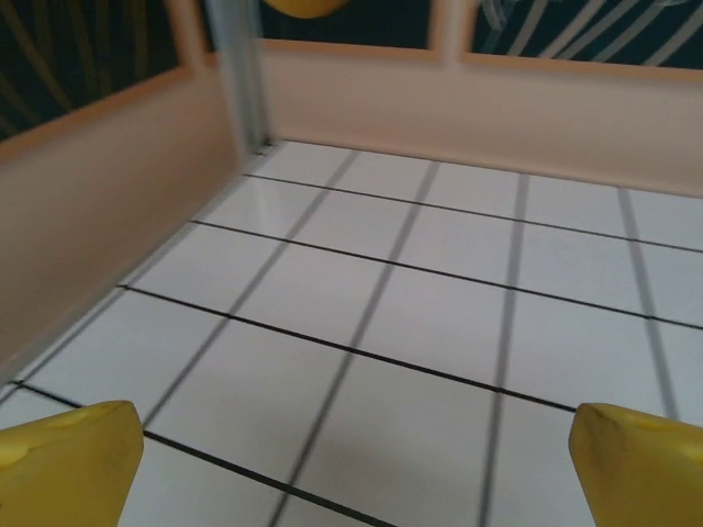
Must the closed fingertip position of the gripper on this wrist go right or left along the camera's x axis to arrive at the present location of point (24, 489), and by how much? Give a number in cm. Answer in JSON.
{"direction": "left", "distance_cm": 4.9}

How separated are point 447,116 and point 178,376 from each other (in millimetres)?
419

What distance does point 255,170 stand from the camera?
51.2 cm

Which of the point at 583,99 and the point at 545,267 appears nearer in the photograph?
the point at 545,267

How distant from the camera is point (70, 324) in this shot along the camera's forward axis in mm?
328

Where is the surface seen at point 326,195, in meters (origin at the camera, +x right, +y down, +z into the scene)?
(-0.024, -0.075, 0.464)

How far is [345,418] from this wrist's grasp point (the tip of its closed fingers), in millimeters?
180

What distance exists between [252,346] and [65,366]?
129 millimetres

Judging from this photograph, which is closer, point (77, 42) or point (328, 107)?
point (77, 42)

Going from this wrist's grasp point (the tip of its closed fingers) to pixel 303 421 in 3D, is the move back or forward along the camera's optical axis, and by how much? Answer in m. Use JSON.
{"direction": "forward", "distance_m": 0.169}

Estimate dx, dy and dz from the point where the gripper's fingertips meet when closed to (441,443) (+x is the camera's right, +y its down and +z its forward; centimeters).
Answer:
(5.2, 6.8, 15.6)

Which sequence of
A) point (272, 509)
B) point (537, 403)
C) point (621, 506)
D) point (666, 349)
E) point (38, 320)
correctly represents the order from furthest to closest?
1. point (38, 320)
2. point (666, 349)
3. point (537, 403)
4. point (272, 509)
5. point (621, 506)

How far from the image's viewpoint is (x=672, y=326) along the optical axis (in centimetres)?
31.2

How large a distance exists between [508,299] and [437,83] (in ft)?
0.962

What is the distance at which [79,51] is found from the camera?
1.210 ft

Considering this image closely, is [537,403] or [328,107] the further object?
[328,107]

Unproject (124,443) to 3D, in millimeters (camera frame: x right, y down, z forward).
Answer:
(-46, 36, 88)

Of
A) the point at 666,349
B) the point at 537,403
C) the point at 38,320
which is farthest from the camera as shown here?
the point at 38,320

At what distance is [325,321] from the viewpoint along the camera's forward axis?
32.5cm

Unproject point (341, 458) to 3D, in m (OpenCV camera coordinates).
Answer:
(-0.005, 0.109, 0.245)

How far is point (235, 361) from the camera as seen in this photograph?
0.979 ft

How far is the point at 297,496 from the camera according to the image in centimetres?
22.9

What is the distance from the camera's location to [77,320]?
33.2 cm

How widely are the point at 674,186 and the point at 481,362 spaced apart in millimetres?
363

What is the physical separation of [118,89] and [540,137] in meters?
0.452

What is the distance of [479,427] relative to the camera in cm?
25.7

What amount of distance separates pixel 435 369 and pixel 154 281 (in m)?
0.241
